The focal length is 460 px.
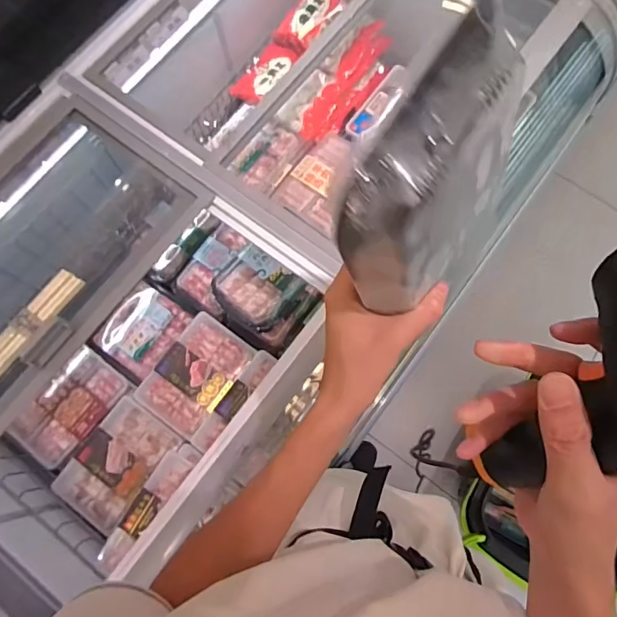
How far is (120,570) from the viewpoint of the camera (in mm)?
637

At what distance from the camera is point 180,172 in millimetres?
795

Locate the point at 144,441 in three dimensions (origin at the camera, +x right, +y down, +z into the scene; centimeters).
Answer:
(-33.9, 27.5, 95.2)

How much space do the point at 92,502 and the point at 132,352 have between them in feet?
1.064

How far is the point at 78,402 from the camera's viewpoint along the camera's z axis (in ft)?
3.316

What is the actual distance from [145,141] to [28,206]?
0.797ft

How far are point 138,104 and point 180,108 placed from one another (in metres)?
0.149

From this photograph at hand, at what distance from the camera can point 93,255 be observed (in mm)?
1097

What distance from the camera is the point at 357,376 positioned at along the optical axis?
33.9 centimetres

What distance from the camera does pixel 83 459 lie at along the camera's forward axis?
938mm

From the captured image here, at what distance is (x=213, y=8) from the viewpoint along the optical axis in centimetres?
99.2

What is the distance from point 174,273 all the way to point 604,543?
39.15 inches

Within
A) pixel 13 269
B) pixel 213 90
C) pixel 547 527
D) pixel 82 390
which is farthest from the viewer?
pixel 213 90

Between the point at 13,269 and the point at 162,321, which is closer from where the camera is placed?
the point at 13,269

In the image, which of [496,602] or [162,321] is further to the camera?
[162,321]

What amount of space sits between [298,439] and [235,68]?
3.427ft

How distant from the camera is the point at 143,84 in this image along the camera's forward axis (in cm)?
92.0

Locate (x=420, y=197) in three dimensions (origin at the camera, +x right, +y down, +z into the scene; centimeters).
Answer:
(5.6, -5.5, 23.0)

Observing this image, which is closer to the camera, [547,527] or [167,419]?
[547,527]

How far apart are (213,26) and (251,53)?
137 millimetres

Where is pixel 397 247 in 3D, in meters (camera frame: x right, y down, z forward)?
(0.049, -0.033, 0.254)

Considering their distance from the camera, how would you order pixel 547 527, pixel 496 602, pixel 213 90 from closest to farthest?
pixel 547 527 < pixel 496 602 < pixel 213 90

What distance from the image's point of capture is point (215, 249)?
108.7cm
